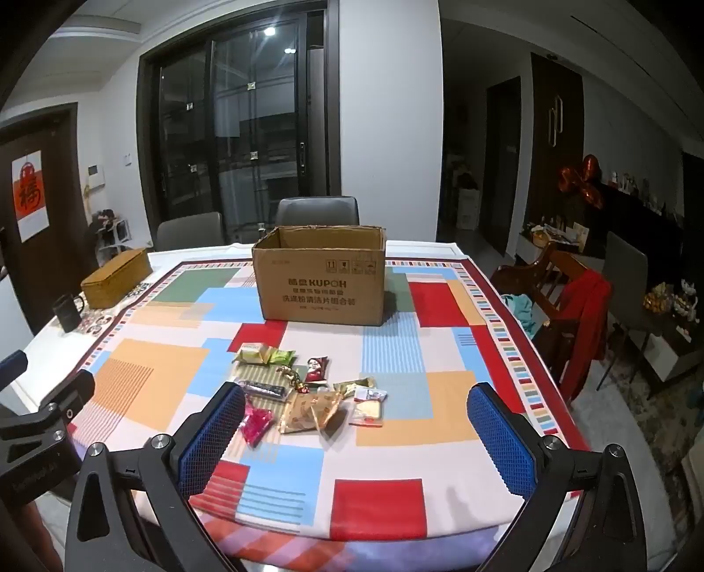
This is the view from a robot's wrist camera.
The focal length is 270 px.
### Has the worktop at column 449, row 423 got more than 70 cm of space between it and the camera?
no

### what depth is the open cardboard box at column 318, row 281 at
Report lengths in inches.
The camera is 18.0 in from the open cardboard box at column 318, row 281.

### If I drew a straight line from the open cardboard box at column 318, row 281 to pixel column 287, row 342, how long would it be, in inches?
About 4.8 in apart.

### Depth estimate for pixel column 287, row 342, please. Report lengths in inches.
Maybe 18.3 in.

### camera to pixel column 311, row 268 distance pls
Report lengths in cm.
I'd say 44.6 cm.

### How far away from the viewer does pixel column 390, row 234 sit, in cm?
Approximately 164.2 cm.

